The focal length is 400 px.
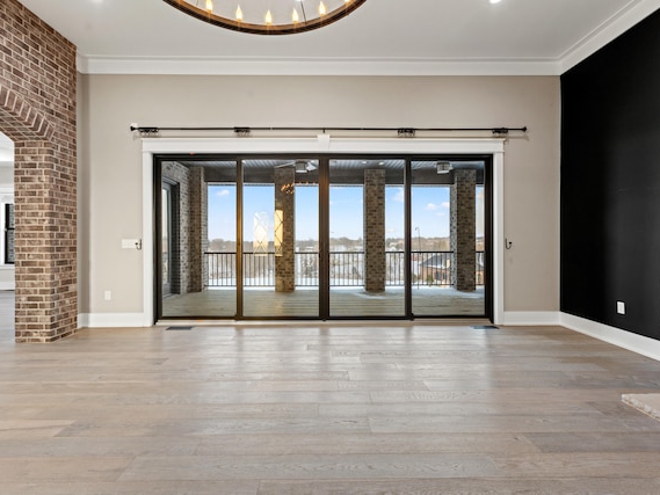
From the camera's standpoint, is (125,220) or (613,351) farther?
(125,220)

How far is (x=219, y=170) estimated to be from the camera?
777 centimetres

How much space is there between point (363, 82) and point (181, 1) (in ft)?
10.1

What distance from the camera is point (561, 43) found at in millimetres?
4720

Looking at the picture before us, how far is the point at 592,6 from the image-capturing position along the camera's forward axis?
13.1 feet

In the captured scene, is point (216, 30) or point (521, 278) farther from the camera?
point (521, 278)

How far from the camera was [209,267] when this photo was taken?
29.5 feet

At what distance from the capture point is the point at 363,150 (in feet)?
16.7

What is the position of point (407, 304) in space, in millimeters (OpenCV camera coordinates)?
(1023, 750, 5355)

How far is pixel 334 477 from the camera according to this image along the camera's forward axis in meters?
1.82

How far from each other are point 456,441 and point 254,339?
268cm

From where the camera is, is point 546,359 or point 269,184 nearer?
point 546,359

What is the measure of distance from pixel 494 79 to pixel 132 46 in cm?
441

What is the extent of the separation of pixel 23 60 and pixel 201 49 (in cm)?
178

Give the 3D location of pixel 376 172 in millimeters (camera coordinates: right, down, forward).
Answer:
(1000, -1632, 8770)

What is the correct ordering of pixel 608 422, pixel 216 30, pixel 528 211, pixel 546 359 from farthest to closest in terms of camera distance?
pixel 528 211 → pixel 216 30 → pixel 546 359 → pixel 608 422

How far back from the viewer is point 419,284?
31.6 feet

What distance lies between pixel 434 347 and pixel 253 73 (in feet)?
12.7

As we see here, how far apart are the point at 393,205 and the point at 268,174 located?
3.15 metres

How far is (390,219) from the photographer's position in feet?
27.8

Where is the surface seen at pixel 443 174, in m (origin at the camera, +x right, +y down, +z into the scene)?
(2.69, -1.73, 9.65)

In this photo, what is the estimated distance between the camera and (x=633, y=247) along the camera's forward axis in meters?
3.98

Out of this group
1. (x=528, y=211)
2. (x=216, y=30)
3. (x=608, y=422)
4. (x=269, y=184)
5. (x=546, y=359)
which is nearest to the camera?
(x=608, y=422)
